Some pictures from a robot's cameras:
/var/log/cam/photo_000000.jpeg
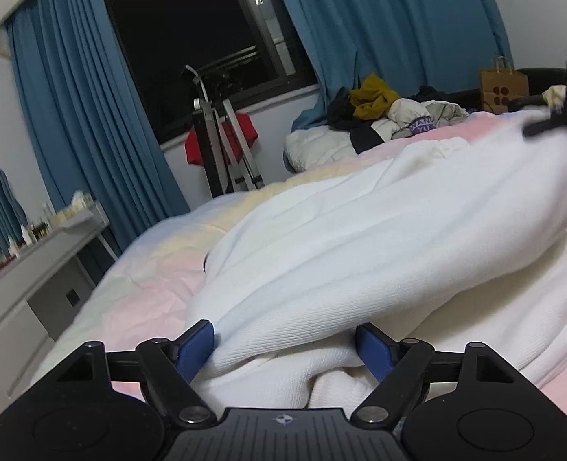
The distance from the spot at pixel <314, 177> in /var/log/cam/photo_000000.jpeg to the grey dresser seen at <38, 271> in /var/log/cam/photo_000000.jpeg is 1.27 m.
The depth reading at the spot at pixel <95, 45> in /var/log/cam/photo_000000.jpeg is 1.43 m.
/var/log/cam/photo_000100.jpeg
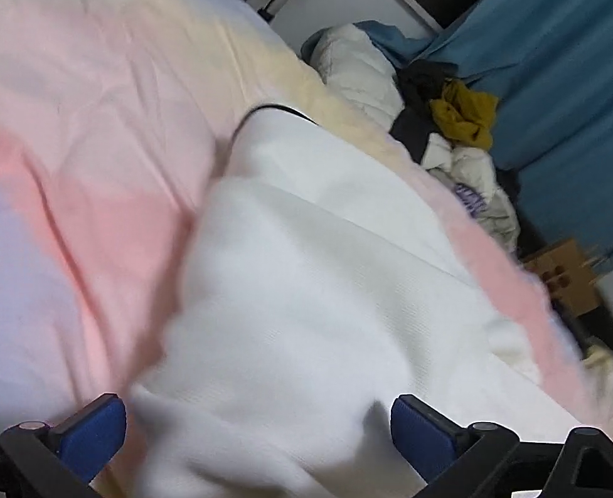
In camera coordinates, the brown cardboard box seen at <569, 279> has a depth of 1.88 m.
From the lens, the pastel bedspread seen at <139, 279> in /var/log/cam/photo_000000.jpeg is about 0.46 m away.
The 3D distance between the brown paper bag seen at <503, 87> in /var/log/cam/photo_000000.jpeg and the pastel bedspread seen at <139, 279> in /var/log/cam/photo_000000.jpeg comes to 2.06 m.
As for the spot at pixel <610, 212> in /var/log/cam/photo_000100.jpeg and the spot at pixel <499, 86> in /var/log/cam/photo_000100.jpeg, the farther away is the spot at pixel <610, 212> in /var/log/cam/photo_000100.jpeg.
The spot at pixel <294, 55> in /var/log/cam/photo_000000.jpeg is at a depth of 1.75 m.
